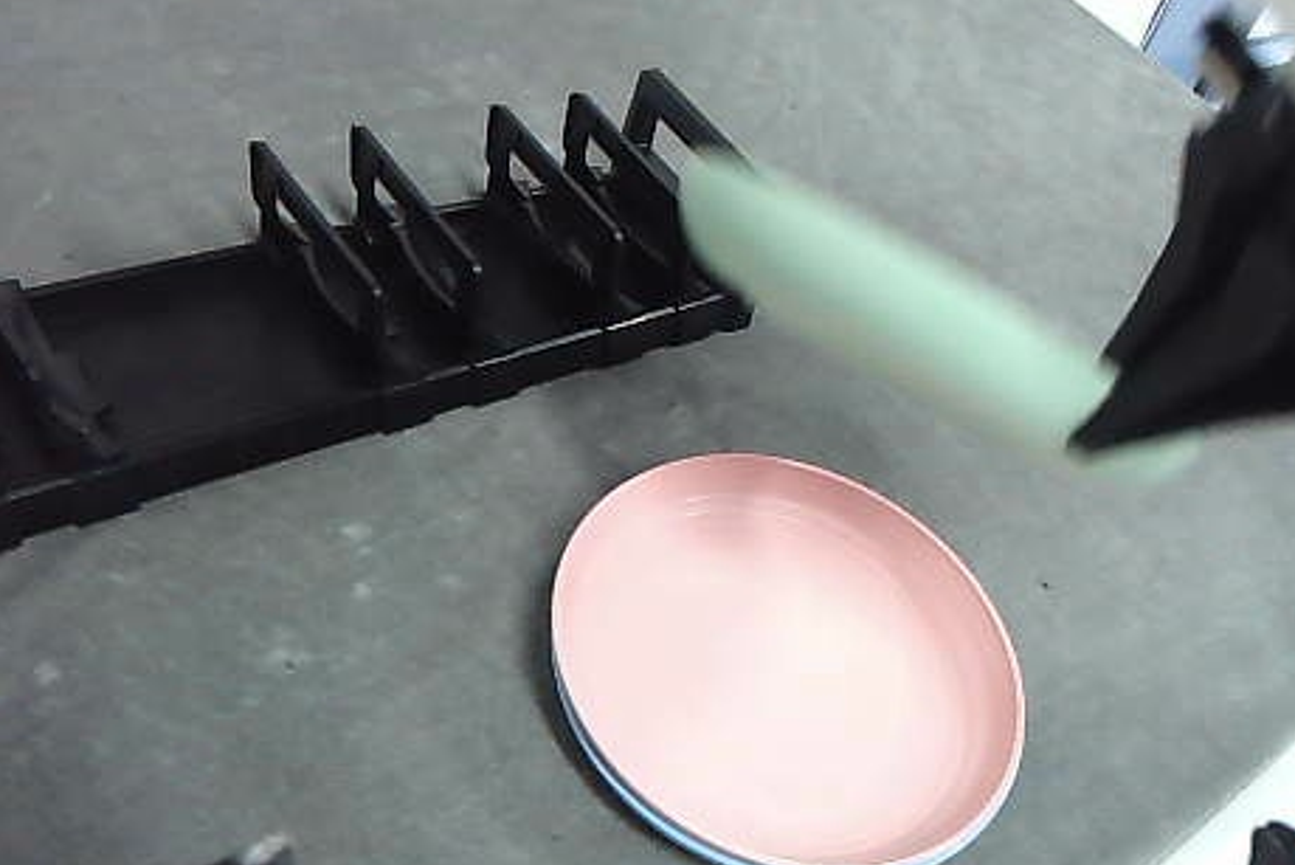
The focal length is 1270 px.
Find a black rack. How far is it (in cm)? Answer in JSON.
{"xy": [223, 364], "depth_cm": 55.6}
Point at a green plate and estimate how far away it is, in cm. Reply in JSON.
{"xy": [896, 308], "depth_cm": 45.4}
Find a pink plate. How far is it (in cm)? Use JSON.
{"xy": [784, 660], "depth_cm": 54.3}
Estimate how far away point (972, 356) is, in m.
0.445
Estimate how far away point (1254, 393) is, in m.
0.384
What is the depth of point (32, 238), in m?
0.580
